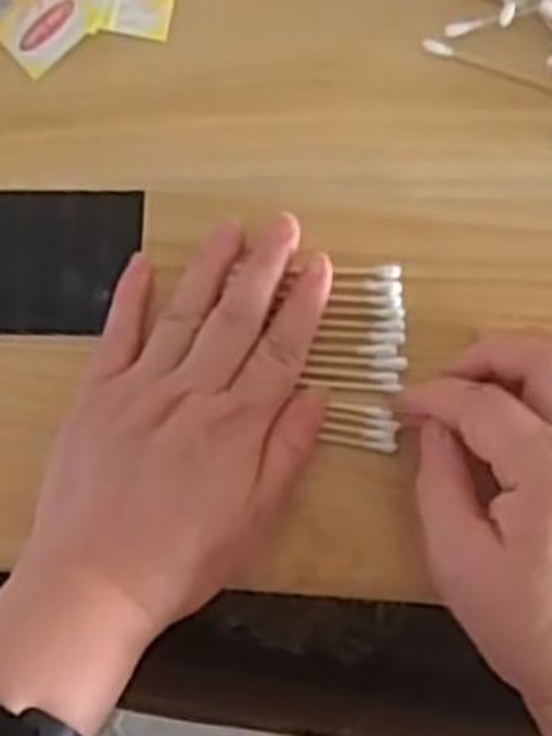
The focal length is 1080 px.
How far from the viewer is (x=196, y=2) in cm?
46.7

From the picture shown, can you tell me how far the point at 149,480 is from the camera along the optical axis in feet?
1.307

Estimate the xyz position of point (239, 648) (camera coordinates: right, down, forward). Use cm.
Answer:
(-2.8, 21.1, 79.8)

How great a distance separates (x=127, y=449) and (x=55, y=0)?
0.645ft

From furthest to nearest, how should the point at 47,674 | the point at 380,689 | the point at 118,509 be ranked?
1. the point at 380,689
2. the point at 118,509
3. the point at 47,674

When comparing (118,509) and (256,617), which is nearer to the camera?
(118,509)

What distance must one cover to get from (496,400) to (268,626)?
0.453 meters

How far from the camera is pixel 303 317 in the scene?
17.06 inches

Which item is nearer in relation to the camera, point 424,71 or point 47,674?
point 47,674

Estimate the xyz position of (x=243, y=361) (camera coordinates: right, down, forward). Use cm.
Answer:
(-1.3, -0.2, 42.2)

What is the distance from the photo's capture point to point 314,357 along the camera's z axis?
437mm

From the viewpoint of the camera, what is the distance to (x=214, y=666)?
0.793 meters

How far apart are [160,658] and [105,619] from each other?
1.399 feet

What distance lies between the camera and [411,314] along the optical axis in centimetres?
44.7

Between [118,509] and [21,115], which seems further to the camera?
[21,115]

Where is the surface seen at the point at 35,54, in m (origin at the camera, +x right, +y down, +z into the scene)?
(-0.102, -0.131, 0.464)

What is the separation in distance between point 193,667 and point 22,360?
413 millimetres

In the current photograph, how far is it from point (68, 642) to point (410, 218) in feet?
0.720

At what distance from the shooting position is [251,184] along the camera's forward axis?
45.5 centimetres

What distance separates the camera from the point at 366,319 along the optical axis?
0.444 metres

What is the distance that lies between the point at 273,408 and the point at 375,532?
0.066 meters

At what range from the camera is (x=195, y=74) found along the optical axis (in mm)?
464

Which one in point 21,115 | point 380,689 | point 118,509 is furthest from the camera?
point 380,689
